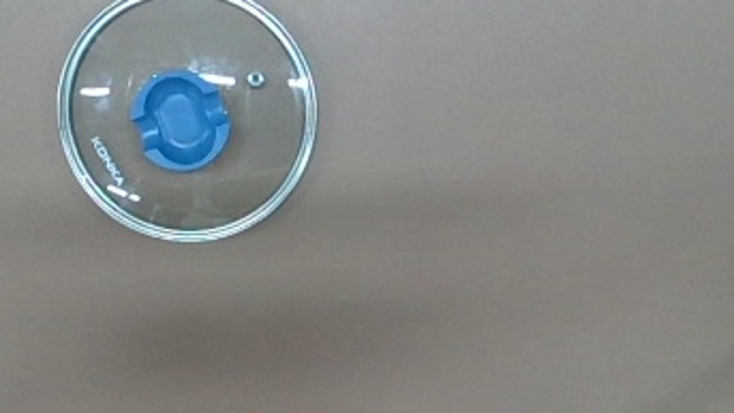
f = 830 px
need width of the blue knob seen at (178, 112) ~5.3 cm
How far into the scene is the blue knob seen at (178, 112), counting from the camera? ~50.1 cm
